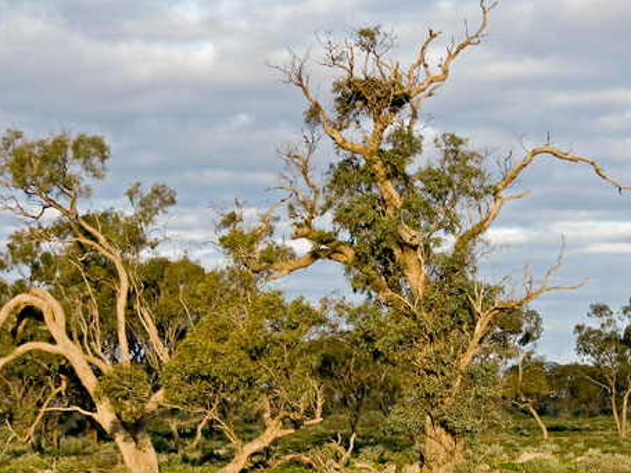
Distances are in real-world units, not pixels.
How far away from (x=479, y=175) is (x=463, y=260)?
3817 mm

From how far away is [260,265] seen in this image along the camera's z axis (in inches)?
1170

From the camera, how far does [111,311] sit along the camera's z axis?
47.5 meters

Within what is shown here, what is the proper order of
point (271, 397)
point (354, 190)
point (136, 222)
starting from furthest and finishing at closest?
1. point (136, 222)
2. point (354, 190)
3. point (271, 397)

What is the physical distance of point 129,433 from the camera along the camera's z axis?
2983 cm

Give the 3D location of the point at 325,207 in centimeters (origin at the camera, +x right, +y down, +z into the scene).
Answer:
(46, -128, 3164)

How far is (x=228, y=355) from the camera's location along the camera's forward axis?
2445cm

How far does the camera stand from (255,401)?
25601 millimetres

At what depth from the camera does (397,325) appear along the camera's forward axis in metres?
27.0

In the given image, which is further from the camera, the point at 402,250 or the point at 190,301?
the point at 190,301

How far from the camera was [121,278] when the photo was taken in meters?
32.9

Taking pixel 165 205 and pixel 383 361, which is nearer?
pixel 383 361

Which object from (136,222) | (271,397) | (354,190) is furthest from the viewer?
(136,222)

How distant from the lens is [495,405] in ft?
87.3

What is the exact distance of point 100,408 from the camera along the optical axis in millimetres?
30202

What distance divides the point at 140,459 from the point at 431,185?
16.4 m

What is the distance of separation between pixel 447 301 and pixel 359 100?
395 inches

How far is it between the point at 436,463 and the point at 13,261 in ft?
111

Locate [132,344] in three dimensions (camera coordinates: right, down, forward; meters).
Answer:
(-13.21, 7.91, 52.94)

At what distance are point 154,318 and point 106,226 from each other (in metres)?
6.22

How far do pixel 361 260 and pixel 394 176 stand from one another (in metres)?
3.96

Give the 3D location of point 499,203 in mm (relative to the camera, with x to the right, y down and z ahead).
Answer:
(7734, -1405, 29189)

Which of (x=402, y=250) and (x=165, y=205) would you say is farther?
(x=165, y=205)
